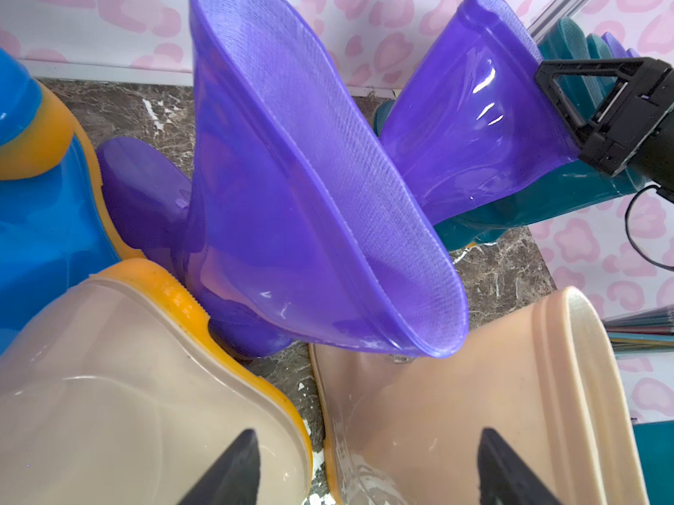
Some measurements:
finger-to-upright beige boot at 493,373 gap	11.6 cm
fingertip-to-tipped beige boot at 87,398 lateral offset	left 13.3 cm
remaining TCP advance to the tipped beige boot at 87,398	4.8 cm
